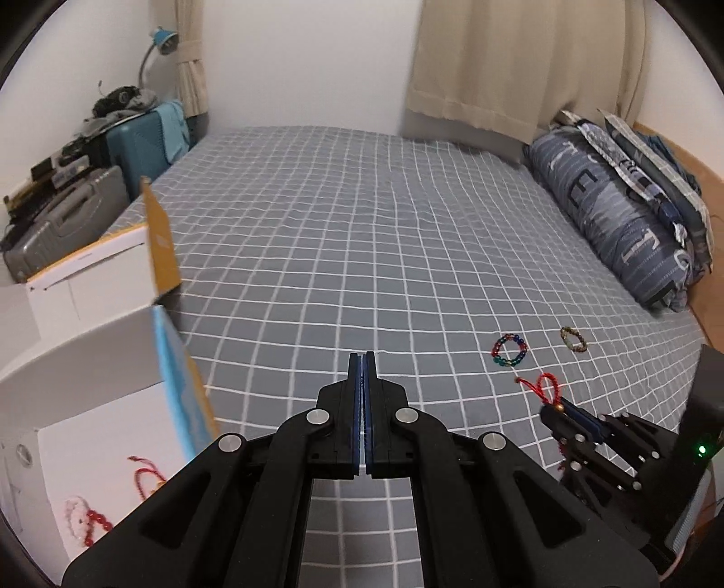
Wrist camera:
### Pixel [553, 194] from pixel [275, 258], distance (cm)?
108.5

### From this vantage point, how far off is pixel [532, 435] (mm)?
271

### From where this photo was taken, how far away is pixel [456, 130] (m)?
0.966

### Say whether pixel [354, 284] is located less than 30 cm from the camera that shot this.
nope

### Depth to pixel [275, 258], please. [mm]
468

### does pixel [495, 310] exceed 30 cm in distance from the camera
yep

